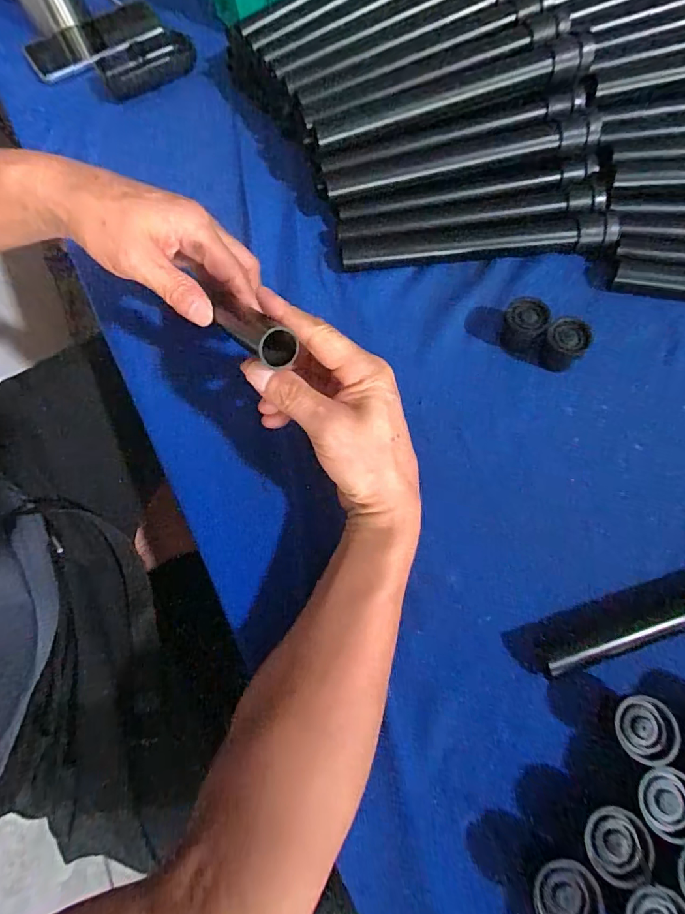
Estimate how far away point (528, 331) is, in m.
0.364
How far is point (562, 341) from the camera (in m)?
0.355
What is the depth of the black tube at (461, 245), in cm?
41.9
